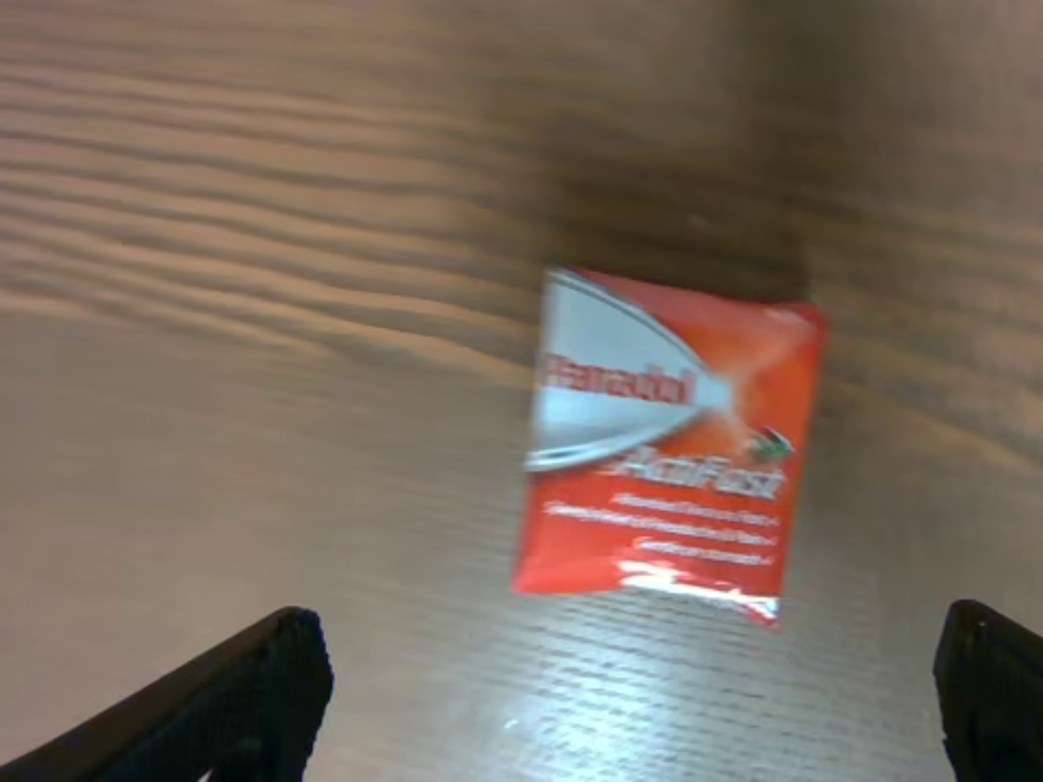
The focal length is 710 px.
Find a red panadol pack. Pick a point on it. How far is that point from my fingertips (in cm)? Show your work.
Where the fingertips would meet: pixel (607, 642), depth ≈ 9.5 cm
Red panadol pack: pixel (674, 368), depth ≈ 17.6 cm
Forward = object depth - fingertip depth = 17.6 - 9.5 = 8.1 cm
Right of the fingertips ≈ 1.6 cm
Down from the fingertips ≈ -4.0 cm
Straight-line distance = sqrt(forward^2 + right^2 + down^2) = sqrt(8.1^2 + 1.6^2 + (-4.0)^2) = 9.2 cm
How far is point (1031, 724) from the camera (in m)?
0.075
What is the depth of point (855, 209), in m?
0.207
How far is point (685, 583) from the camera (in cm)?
17.4
